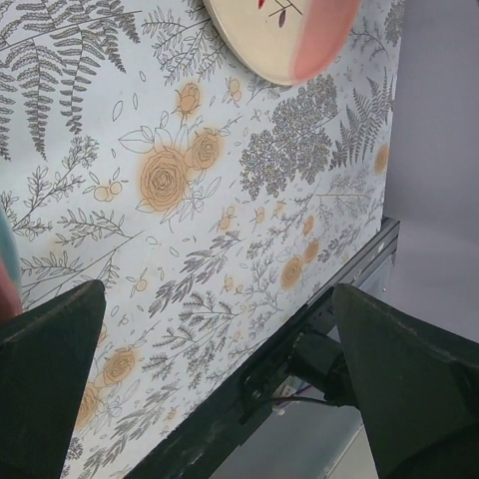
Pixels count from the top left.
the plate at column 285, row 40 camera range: 29.9 cm
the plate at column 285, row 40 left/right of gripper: right
